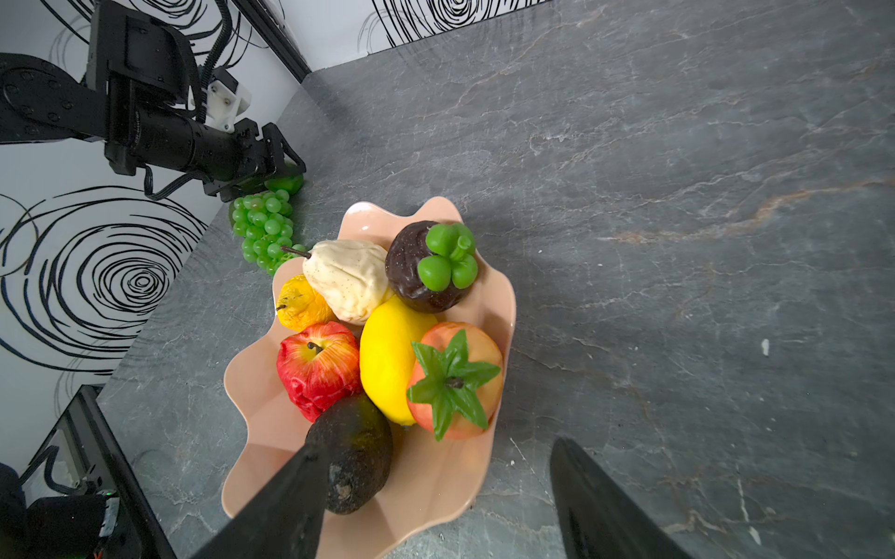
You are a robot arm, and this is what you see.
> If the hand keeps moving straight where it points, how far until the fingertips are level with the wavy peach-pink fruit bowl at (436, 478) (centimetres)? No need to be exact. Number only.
5
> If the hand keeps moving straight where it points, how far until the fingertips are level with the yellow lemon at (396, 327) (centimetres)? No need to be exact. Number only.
12
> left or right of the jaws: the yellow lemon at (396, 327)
left
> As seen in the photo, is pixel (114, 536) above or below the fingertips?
Below.
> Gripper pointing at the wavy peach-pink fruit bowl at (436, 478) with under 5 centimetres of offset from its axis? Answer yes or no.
No.
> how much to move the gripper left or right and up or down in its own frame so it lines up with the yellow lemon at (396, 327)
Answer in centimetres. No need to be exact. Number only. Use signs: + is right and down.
(-3, 4)
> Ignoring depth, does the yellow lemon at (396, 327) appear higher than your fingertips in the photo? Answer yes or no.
Yes.
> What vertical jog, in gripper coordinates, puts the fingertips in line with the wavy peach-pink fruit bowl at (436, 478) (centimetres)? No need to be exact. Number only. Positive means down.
10
